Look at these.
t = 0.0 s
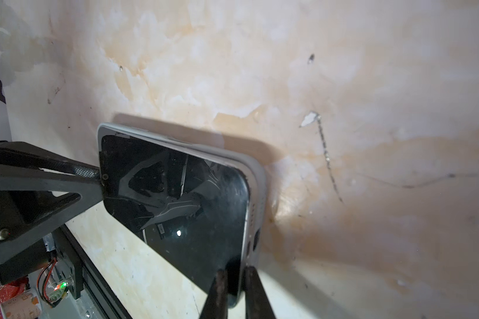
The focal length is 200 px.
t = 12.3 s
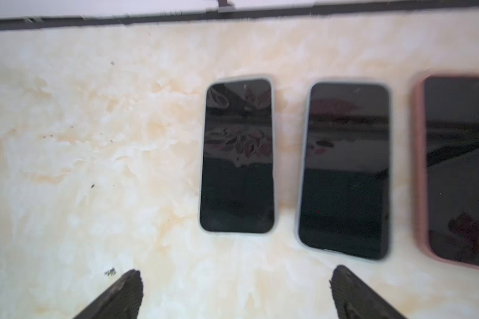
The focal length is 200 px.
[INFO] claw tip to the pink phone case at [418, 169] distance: 17.5 centimetres
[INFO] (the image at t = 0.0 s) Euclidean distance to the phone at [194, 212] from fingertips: 3.6 centimetres
